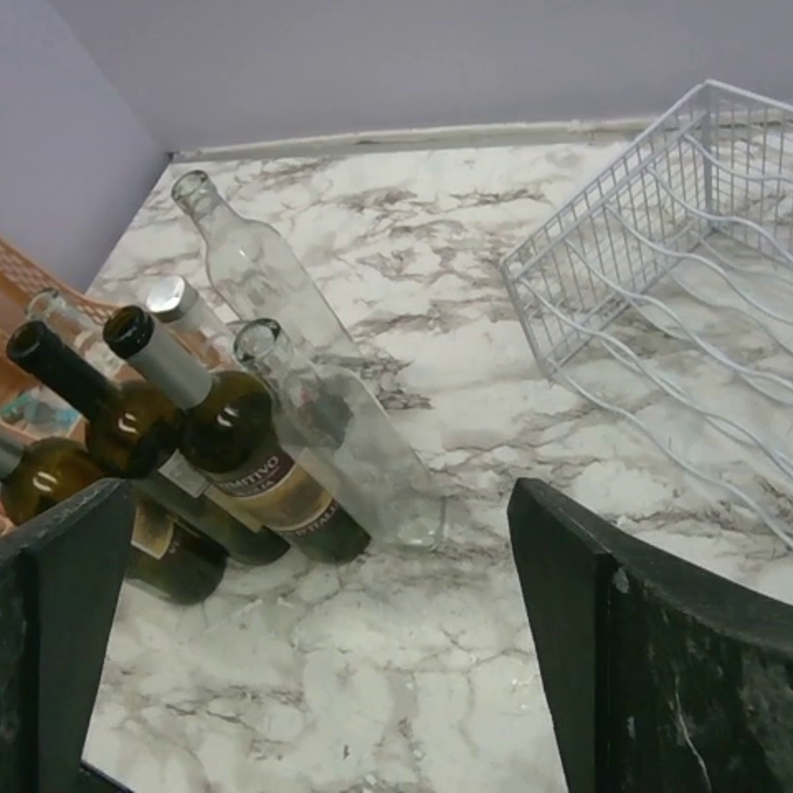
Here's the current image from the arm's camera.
Q: For a person facing the camera, which one is on their right, the dark bottle at (132, 433) or the wine bottle at (260, 280)?
A: the dark bottle
Q: After rotating the image 360 degrees, is the wine bottle at (260, 280) on the left or right of the dark bottle at (132, 433)?
A: right
